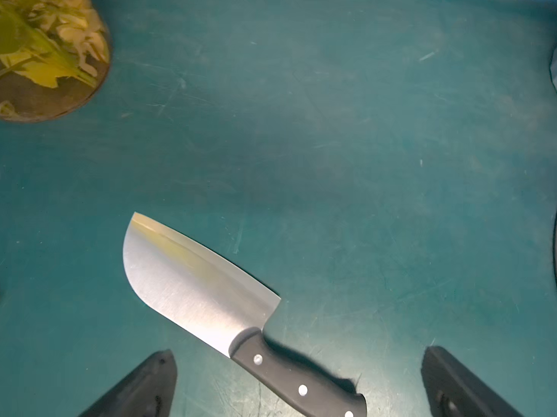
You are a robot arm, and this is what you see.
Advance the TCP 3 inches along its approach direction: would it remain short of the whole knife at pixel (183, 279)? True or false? True.
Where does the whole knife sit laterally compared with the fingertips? Left: 4.1 inches.
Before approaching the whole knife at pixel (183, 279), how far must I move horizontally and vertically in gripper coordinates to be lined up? Left: 4.1 inches / down: 2.9 inches.
